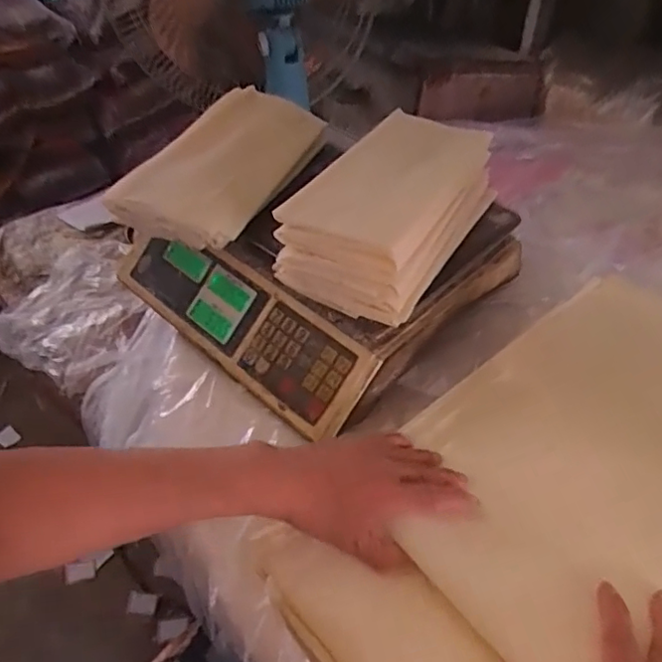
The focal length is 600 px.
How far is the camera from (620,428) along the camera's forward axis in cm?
51.3

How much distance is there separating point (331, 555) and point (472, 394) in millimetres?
196

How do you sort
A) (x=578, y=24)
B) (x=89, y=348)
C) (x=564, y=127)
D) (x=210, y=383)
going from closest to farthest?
(x=210, y=383) → (x=89, y=348) → (x=564, y=127) → (x=578, y=24)

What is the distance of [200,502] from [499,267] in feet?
1.330

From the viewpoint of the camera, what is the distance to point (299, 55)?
829mm

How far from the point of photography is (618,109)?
925 mm

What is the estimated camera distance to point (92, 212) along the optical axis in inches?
37.68

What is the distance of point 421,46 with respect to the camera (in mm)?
982

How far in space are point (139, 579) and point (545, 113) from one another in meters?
1.029

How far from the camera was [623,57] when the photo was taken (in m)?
1.195

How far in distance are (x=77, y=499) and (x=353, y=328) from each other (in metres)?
0.270

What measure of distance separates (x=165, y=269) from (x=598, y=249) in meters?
0.503

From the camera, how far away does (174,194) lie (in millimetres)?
562

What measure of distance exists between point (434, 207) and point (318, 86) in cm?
59.7

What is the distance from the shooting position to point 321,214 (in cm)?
48.5

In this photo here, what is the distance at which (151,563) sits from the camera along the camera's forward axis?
100.4cm

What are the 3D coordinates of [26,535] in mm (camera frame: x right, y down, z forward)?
(-190, 127, 370)

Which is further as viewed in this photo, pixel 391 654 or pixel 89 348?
pixel 89 348

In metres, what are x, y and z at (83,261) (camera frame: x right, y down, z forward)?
(-0.354, -0.099, 0.853)

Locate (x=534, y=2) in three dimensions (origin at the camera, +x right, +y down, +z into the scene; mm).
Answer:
(339, -549, 994)

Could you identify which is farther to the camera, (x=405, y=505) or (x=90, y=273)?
(x=90, y=273)

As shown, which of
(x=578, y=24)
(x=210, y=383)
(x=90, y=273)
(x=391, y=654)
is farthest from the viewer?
(x=578, y=24)

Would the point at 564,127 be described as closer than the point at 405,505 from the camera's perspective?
No
